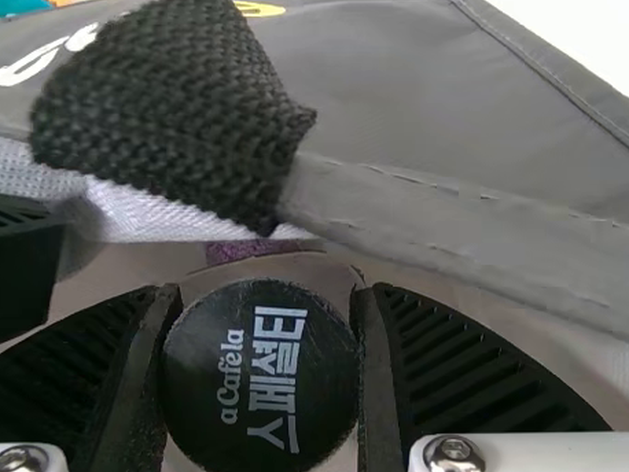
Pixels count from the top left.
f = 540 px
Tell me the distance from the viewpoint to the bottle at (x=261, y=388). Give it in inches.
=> 3.8 inches, roughly.
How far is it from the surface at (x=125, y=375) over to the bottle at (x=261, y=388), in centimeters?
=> It's about 2.4 centimeters.
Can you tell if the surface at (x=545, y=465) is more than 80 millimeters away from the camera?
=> no
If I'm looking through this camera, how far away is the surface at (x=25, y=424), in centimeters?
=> Maybe 7.4 centimeters.
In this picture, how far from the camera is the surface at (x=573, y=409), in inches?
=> It's 3.1 inches away.
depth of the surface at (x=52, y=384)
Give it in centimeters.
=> It's roughly 8.3 centimeters from the lens.
